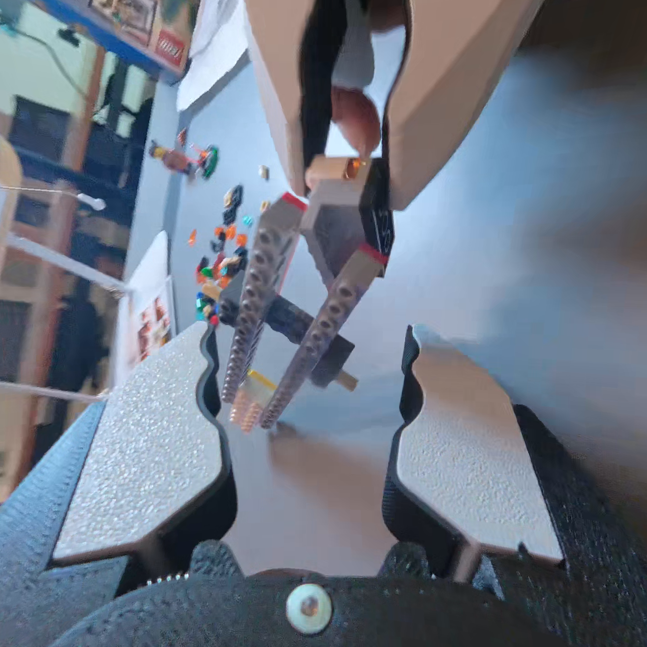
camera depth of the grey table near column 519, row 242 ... 5.4 inches
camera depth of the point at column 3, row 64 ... 154.0 inches
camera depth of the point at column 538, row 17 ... 6.0 inches
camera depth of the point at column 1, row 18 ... 153.1 inches
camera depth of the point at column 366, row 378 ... 6.8 inches
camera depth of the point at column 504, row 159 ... 5.8 inches
